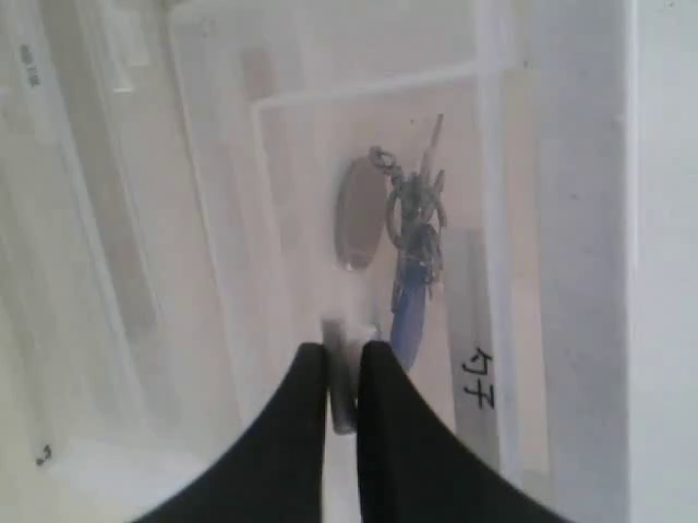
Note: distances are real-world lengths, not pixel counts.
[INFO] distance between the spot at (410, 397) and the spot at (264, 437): 0.028 metres
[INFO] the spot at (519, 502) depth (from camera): 0.065 metres
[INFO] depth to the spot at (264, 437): 0.079 metres
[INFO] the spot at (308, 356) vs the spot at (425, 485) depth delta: 0.041 metres
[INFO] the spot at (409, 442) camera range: 0.078 metres
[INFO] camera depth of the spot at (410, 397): 0.094 metres
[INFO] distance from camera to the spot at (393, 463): 0.073 metres
